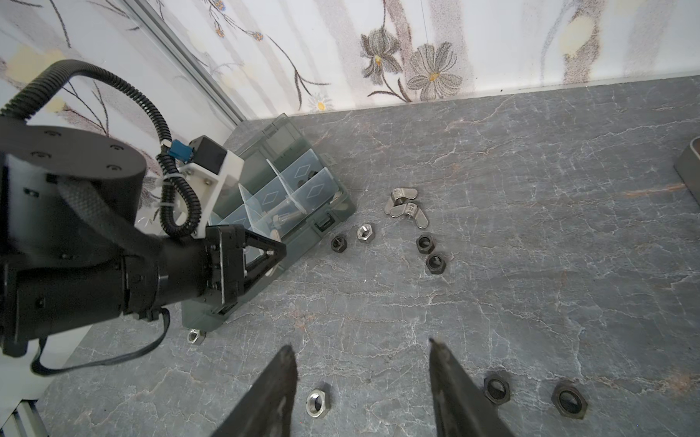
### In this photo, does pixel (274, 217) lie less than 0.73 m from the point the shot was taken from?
yes

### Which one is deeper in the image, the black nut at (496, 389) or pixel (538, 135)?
pixel (538, 135)

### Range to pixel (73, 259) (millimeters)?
159 mm

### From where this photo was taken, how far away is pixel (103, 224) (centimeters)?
15.3 cm

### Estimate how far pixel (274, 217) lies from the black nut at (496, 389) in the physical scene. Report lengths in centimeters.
34.8 cm

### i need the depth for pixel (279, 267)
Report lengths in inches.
15.9 in

